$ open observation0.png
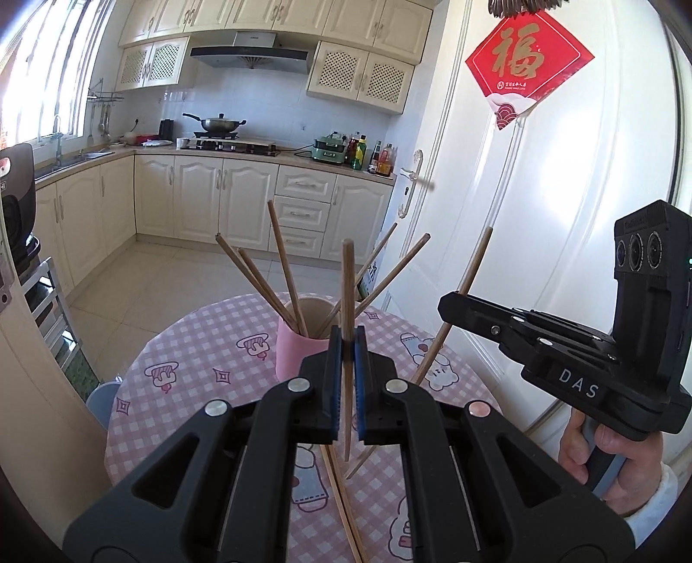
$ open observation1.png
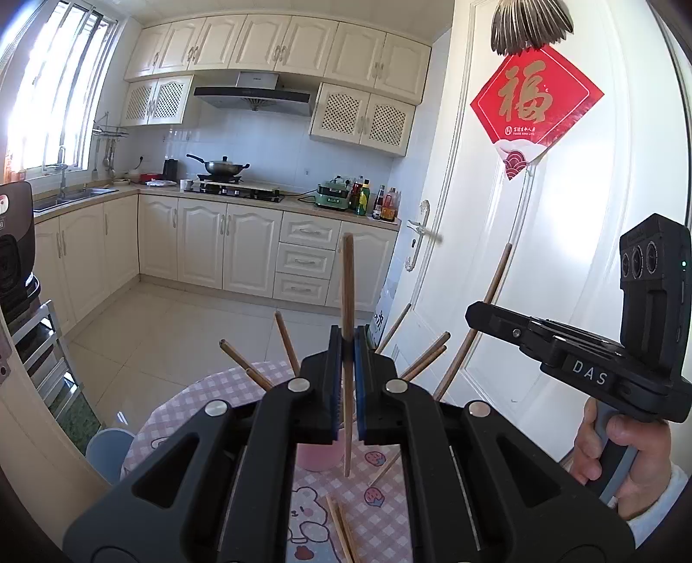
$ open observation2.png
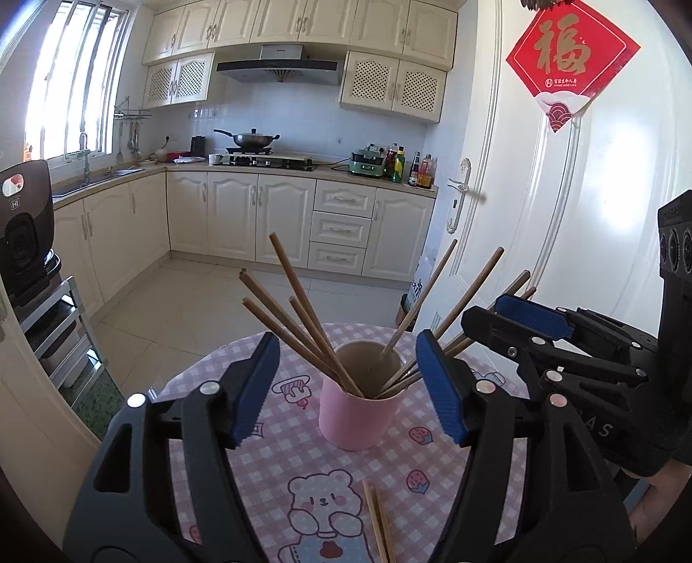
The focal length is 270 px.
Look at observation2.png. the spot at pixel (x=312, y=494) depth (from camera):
0.6 ft
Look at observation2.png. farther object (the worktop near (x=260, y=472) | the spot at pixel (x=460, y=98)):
the spot at pixel (x=460, y=98)
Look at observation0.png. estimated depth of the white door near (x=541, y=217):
1.4 ft
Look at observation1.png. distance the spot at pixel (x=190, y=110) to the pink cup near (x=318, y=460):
7.9 ft
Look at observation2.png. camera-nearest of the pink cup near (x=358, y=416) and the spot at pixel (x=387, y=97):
the pink cup near (x=358, y=416)
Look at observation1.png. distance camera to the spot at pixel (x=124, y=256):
4.8 ft
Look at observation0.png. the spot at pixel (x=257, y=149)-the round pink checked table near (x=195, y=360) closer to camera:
the round pink checked table near (x=195, y=360)
